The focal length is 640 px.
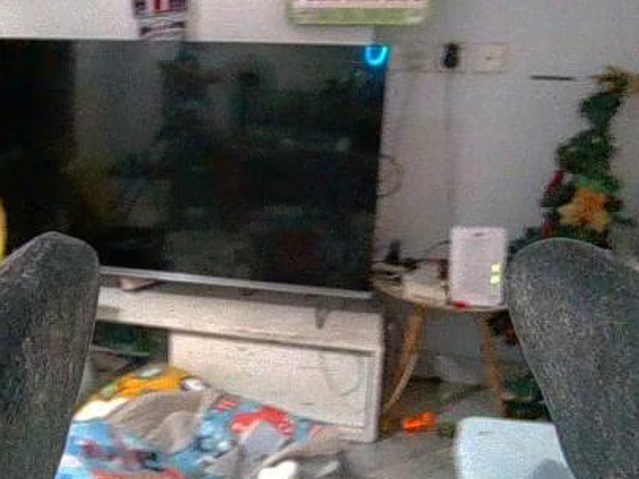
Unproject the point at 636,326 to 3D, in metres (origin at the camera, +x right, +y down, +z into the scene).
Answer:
(0.036, 0.010, 0.078)

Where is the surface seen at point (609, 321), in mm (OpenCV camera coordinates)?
(35, 10, 82)

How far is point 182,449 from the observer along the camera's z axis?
1216 mm

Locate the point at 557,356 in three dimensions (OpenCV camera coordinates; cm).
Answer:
(3.3, 1.6, 9.4)

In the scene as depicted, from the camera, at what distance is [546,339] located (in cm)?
9.6

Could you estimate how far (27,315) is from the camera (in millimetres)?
71

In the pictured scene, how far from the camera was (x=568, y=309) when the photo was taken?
0.294ft

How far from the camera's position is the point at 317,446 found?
1184 mm

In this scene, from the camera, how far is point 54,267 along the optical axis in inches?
3.19

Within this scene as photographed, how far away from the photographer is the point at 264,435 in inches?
49.45

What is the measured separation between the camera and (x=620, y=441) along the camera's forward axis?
0.269 feet

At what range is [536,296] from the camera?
0.322ft
